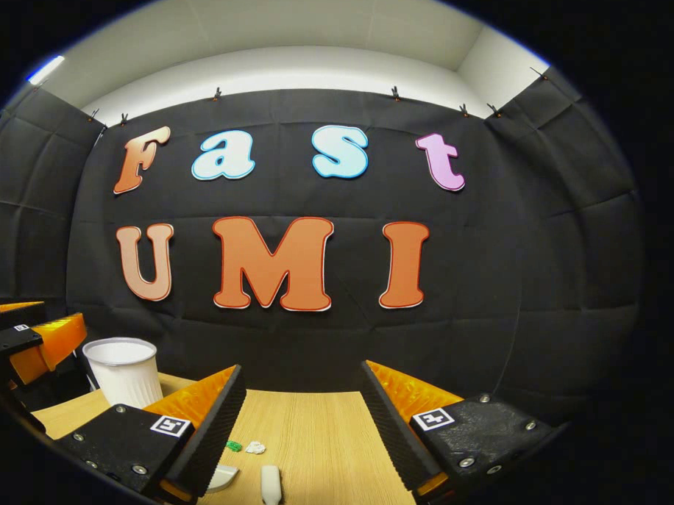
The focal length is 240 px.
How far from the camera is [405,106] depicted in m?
0.815

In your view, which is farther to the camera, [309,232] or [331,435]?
[309,232]

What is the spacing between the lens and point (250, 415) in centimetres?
49.7

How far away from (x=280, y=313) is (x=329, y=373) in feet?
0.925

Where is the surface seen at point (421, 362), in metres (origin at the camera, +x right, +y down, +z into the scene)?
(0.322, 0.431, 0.721)

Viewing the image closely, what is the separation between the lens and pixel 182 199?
0.641 m

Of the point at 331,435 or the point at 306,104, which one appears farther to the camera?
the point at 306,104

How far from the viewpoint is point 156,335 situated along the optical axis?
0.567 meters

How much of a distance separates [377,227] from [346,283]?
22.0 centimetres

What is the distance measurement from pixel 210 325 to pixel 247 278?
0.212m

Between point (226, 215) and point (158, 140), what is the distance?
21.31 inches

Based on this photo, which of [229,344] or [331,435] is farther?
[229,344]

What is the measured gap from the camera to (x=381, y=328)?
708mm

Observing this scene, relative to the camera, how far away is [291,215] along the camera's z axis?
0.696 m

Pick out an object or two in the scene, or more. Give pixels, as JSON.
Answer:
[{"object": "broom", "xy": [271, 486]}]

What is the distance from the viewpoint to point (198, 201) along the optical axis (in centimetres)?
65.0

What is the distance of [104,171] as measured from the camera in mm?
587

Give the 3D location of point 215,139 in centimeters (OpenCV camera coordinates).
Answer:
(-41.8, -48.2, 68.5)
